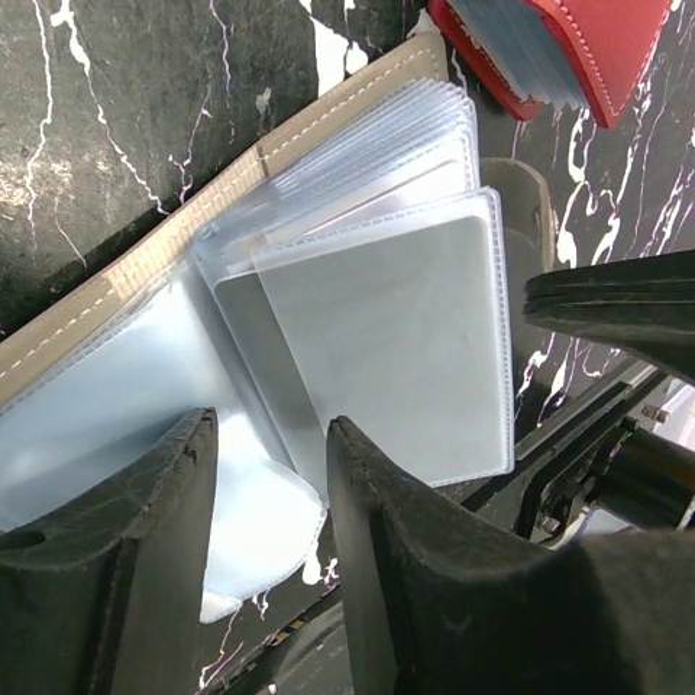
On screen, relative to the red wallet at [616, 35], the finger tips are lower.
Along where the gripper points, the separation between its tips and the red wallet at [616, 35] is 8 centimeters.
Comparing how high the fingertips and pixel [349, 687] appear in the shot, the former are higher.
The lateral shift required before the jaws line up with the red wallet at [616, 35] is 9 centimeters to the right.
